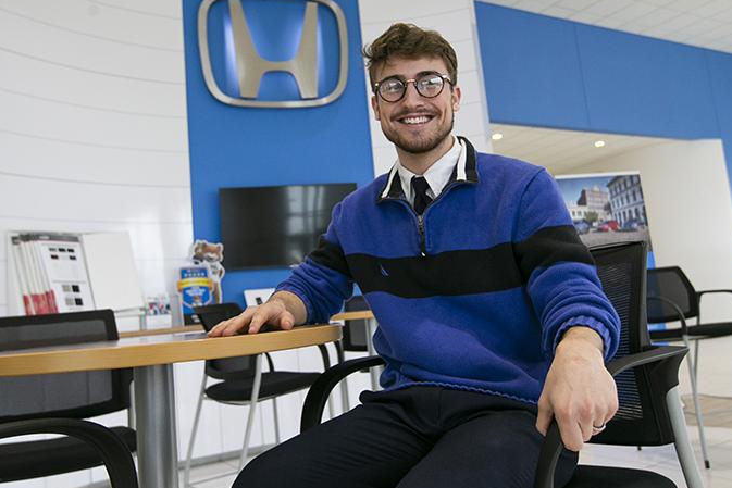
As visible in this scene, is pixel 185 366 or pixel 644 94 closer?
pixel 185 366

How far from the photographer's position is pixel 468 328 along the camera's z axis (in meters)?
1.25

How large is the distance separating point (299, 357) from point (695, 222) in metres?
7.34

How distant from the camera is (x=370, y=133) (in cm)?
468

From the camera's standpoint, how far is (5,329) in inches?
78.4

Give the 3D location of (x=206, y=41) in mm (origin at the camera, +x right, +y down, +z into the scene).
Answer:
(-1116, -1411, 4319)

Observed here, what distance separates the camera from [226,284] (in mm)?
4297

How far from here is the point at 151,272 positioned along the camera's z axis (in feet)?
13.0

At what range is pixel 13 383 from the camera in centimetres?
194

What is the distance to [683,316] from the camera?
141 inches

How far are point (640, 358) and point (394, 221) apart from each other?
552 mm

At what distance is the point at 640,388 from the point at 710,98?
908cm

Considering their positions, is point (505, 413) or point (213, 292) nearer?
point (505, 413)

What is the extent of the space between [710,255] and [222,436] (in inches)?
303

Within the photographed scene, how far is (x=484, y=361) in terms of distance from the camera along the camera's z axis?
3.92ft

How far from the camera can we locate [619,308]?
138 centimetres

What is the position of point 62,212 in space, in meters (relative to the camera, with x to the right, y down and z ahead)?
(-1.77, -0.18, 3.60)

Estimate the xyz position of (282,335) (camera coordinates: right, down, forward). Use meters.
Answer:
(-0.14, 0.15, 1.07)

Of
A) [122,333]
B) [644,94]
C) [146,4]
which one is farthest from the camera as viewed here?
[644,94]

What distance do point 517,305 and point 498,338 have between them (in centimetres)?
7

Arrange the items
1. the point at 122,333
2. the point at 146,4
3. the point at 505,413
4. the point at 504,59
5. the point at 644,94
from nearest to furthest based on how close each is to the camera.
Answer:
1. the point at 505,413
2. the point at 122,333
3. the point at 146,4
4. the point at 504,59
5. the point at 644,94

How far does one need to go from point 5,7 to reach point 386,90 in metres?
3.10
